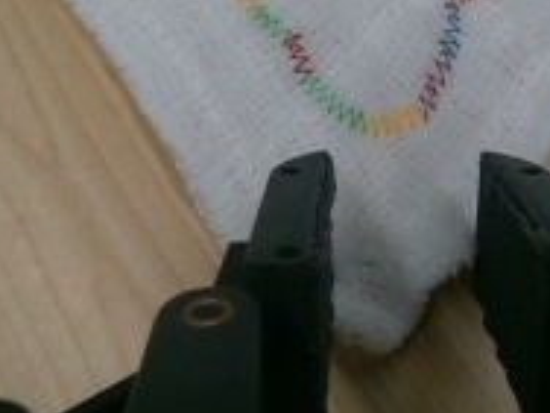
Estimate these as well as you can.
**From this vantage point, how far off is the point at (443, 188)?**
9.5 centimetres.

**How far off is the point at (54, 156) from whoever took this picture?**
12.2 centimetres.

**How far away does the point at (484, 405) sit from the point where this was shot?**
10.4 centimetres.

**depth of the point at (98, 98) relative to the point at (510, 244), how much more**
4.9 centimetres.

**Which has more distance from the camera: the point at (33, 127) or the point at (460, 405)?**
The point at (33, 127).

